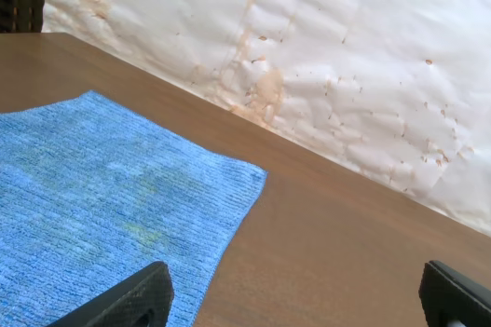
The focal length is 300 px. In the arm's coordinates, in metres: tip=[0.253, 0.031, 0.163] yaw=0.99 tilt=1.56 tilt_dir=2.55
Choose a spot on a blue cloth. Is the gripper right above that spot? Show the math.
Blue cloth: at (120, 199)
Going straight down, the gripper lands: below the picture
Gap right in the picture ≈ -0.132 m
Gap up in the picture ≈ 0.184 m
Picture right, in the arm's axes = (cos(yaw), sin(yaw)) = (cos(0.99), sin(0.99)) = (0.549, 0.836)
Picture up, in the arm's axes = (-sin(yaw), cos(yaw)) = (-0.836, 0.549)
Move = gap right * picture right + gap up * picture up = -0.132 * (0.549, 0.836) + 0.184 * (-0.836, 0.549) = (-0.226, -0.009) m
Target = tip + move = (0.253, 0.031) + (-0.226, -0.009) = (0.027, 0.022) m
Distance to move = sqrt((-0.226)^2 + (-0.009)^2) = 0.226 m
Lined up (within 0.02 m)? 0.226 >= 0.02, so no
